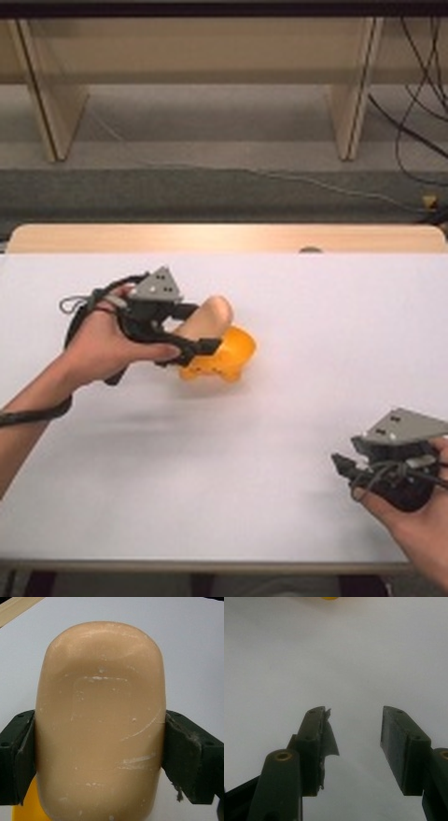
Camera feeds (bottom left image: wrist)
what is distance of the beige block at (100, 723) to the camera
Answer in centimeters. Looks like 8.0 centimeters.
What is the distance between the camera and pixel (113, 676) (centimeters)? Its depth is about 8.0 centimeters.
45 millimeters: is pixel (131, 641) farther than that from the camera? Yes
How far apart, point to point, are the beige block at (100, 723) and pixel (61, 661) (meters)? It comes to 0.029 meters.
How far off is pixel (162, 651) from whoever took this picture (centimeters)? The camera is 31.6 centimeters from pixel (162, 651).
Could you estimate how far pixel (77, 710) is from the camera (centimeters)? Its depth is about 7.9 centimeters.
